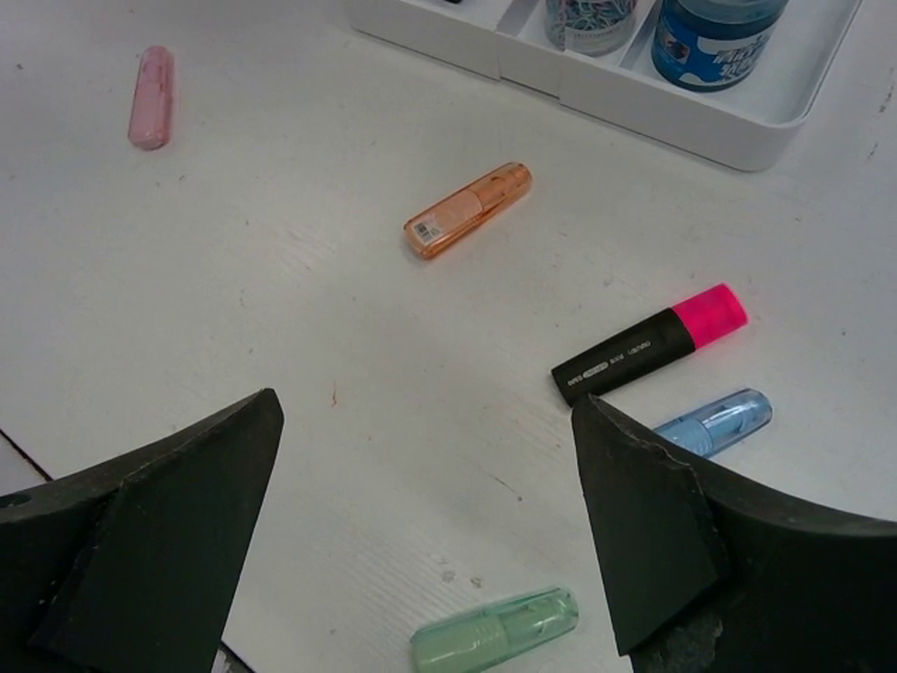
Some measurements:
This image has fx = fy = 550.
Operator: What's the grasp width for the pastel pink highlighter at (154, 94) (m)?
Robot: approx. 0.026 meters
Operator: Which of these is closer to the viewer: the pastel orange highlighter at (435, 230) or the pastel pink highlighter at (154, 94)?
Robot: the pastel orange highlighter
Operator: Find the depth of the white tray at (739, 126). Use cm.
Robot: approx. 29.3 centimeters
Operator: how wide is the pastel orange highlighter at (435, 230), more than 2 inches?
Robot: nope
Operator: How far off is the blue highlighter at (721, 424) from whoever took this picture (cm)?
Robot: approx. 27.5 centimeters
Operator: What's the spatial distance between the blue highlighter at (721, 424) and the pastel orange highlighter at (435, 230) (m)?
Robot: approx. 0.188 meters
